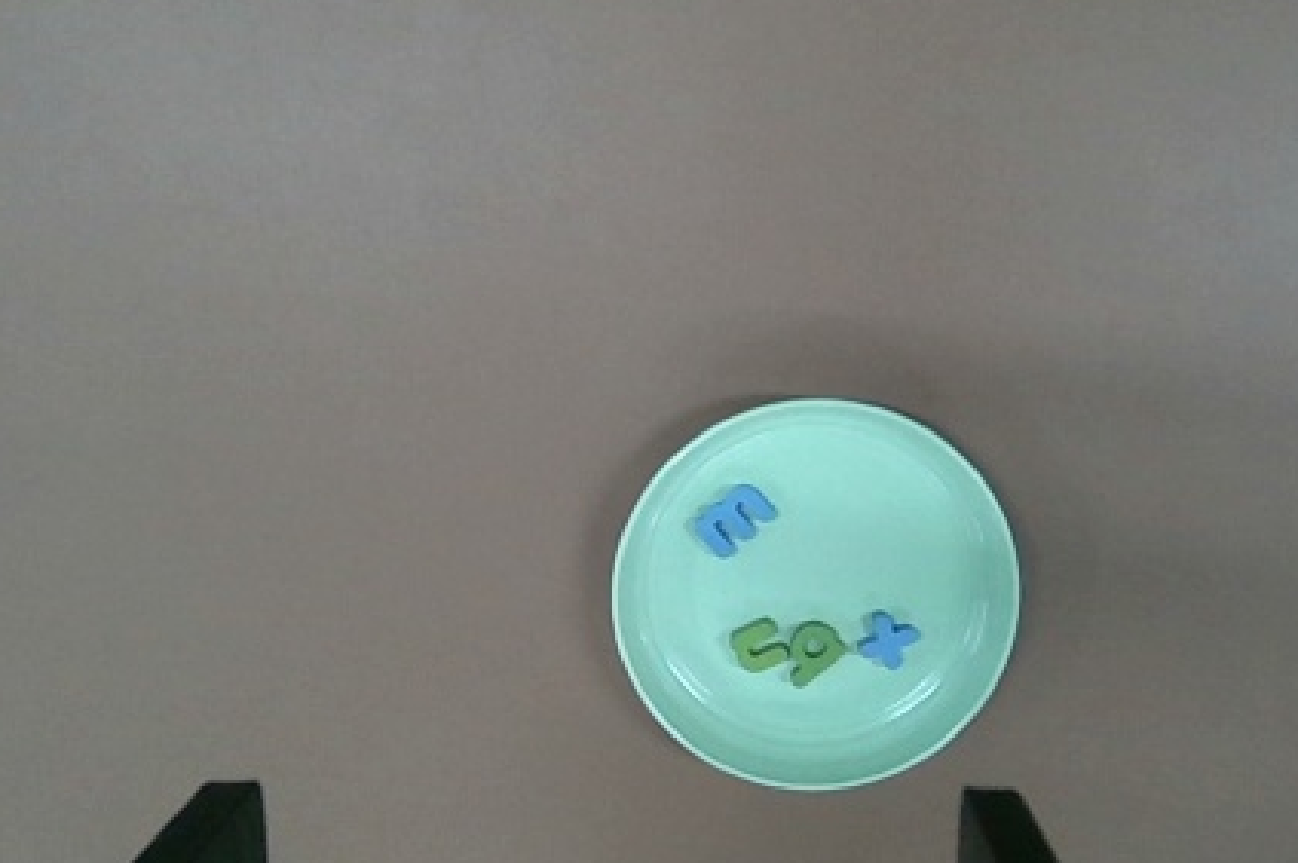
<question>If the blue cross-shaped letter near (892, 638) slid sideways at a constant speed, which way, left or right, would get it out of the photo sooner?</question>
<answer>Right</answer>
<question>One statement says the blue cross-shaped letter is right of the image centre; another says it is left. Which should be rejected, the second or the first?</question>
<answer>The second</answer>
